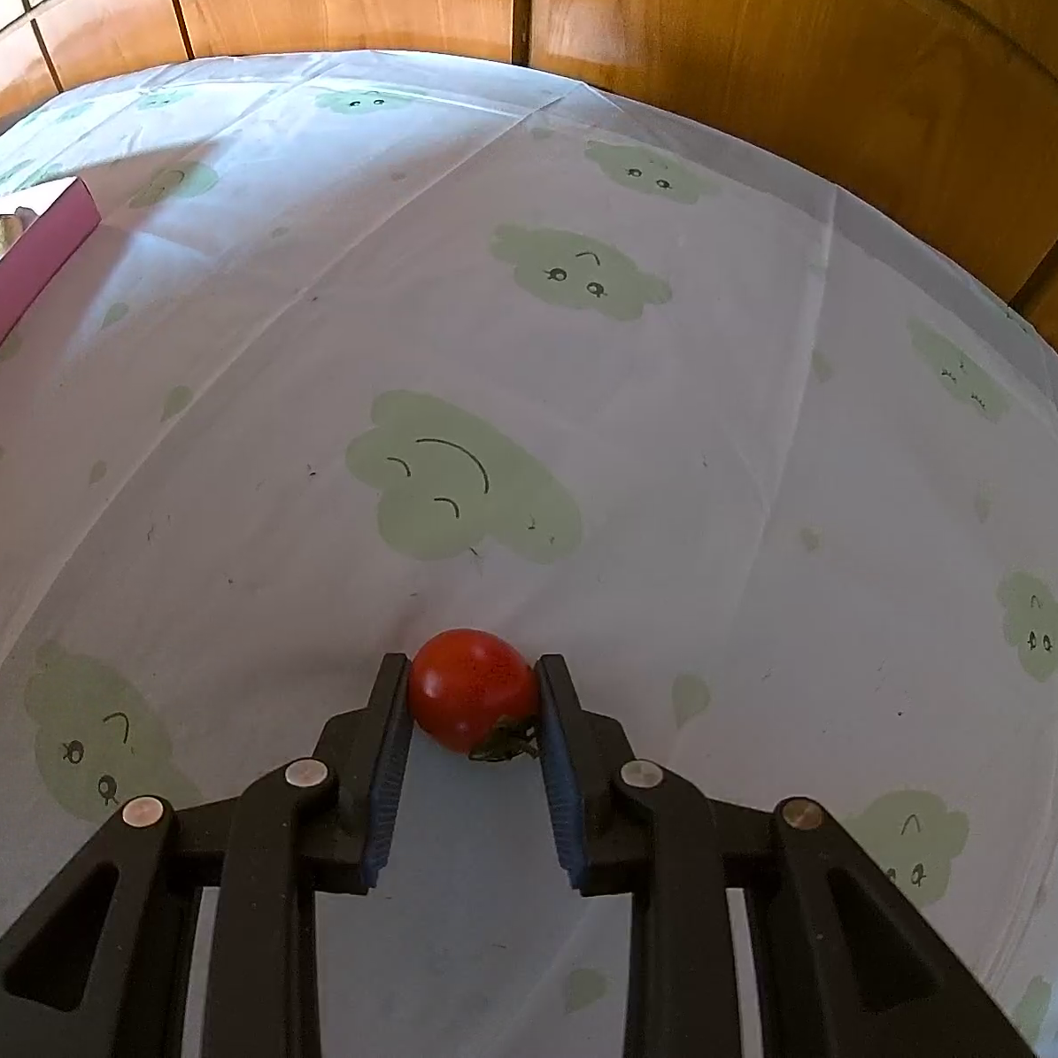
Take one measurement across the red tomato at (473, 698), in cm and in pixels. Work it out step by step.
Physical span ≈ 2.6 cm
Opposite edges: (470, 755), (477, 630)
Span in the image = √((477 - 470)² + (755 - 630)²) = 125 px
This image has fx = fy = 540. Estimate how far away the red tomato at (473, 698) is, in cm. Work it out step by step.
Distance = focal length · physical span / span in the image = 540 · 2.6 / 125 = 11.2 cm
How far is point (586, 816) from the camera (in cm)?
7.1
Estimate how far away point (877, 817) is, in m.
0.105
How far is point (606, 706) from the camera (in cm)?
12.2
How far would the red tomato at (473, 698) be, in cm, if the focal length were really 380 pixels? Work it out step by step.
Distance = focal length · physical span / span in the image = 380 · 2.6 / 125 = 7.9 cm
